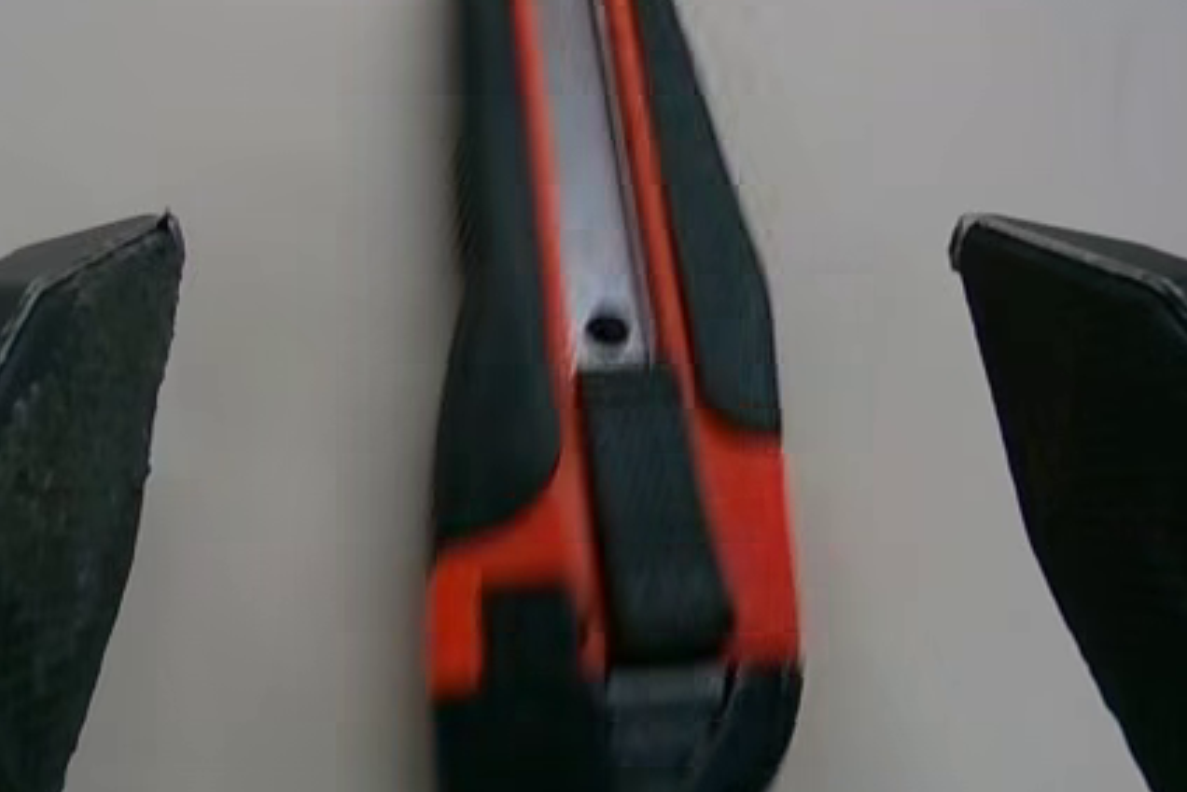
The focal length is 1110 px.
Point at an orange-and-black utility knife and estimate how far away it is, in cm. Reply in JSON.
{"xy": [611, 583], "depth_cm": 11.1}
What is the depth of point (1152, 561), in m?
0.07
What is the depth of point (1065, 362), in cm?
8.0
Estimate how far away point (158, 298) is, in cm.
9.3
